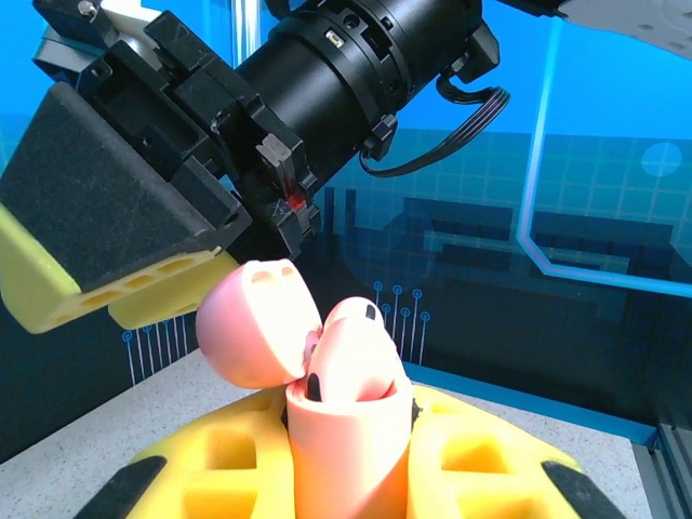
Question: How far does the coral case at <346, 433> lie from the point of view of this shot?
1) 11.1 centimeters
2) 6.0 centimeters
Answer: 2) 6.0 centimeters

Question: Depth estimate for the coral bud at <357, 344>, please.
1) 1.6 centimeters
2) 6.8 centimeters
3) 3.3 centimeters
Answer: 2) 6.8 centimeters

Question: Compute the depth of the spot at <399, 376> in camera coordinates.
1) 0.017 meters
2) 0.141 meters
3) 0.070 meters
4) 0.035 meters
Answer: 3) 0.070 meters

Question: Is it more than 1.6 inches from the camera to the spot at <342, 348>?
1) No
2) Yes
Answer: 2) Yes

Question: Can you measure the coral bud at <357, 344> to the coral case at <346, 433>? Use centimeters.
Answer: 1.4 centimeters

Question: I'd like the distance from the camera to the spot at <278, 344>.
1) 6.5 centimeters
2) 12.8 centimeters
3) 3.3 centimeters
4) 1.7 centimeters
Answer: 1) 6.5 centimeters

